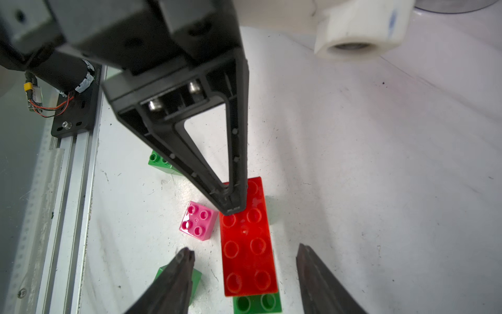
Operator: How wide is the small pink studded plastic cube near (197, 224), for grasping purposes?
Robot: 3.5 centimetres.
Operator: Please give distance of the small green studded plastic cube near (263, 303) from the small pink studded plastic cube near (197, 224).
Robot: 11.1 centimetres.
